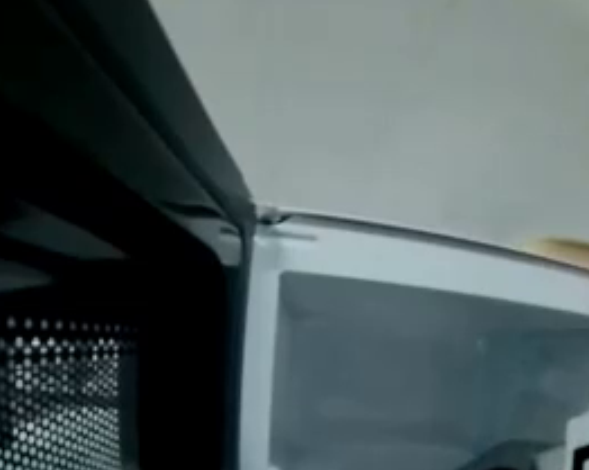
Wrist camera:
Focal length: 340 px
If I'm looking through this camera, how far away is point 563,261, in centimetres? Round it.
Around 18 cm.
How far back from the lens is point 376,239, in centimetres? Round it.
Around 18 cm.
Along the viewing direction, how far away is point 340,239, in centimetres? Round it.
Around 18 cm.
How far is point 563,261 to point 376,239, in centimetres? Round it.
Around 13 cm.
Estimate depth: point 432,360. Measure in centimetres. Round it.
Around 40 cm.
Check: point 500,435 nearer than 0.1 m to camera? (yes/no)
No.
